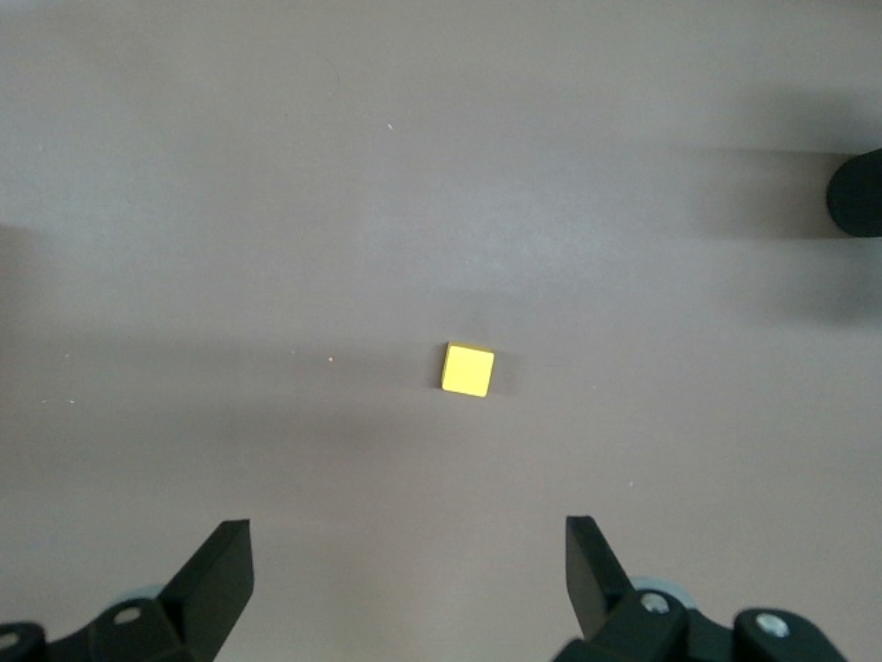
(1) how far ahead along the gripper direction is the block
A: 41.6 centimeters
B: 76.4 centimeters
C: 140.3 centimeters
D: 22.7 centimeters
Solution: A
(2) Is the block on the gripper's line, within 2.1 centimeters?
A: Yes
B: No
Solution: B
